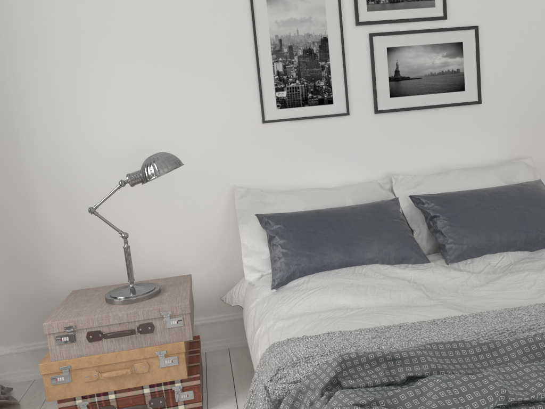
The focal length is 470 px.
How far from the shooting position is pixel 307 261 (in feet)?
7.49

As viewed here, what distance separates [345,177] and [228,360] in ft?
4.34

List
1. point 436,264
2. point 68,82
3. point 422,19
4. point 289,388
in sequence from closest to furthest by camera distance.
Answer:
point 289,388 < point 436,264 < point 68,82 < point 422,19

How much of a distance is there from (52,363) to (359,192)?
1.80m

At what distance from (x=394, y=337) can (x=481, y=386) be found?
0.43 metres

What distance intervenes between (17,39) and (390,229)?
227 centimetres

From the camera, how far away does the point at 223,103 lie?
281 centimetres

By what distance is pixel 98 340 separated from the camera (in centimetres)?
214

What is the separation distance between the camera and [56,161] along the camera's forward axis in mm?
2703

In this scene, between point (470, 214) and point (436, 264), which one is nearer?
point (436, 264)

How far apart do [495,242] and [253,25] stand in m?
1.80

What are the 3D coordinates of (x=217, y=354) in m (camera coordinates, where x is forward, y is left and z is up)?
(2.89, 0.34, -0.92)

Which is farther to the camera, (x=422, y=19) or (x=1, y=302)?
(x=422, y=19)

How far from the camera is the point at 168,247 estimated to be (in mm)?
2855

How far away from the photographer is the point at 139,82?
107 inches

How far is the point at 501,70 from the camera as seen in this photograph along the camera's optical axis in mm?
3053

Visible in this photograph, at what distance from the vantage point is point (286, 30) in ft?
9.22

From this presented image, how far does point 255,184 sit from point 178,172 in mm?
465

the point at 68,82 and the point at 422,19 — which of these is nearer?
the point at 68,82

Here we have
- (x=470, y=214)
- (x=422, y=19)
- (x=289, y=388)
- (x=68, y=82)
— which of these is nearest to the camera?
(x=289, y=388)

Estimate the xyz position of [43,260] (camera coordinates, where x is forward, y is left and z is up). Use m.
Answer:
(2.75, 1.34, -0.33)

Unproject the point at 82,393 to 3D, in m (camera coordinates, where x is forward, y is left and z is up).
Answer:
(2.16, 0.87, -0.87)

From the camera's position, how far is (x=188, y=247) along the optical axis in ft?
9.42
